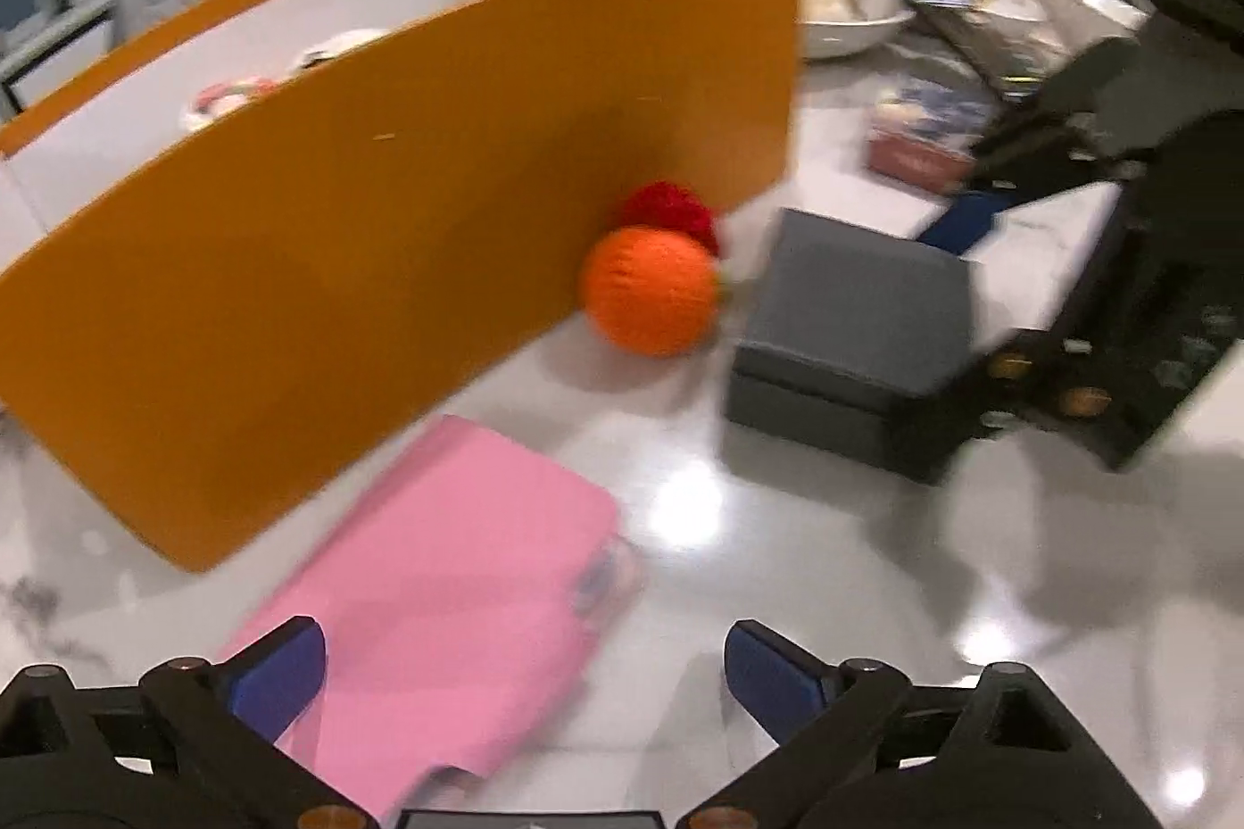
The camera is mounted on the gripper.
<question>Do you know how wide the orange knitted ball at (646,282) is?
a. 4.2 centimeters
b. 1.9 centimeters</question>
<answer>a. 4.2 centimeters</answer>
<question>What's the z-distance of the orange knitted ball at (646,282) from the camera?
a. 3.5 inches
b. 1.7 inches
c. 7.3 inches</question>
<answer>c. 7.3 inches</answer>
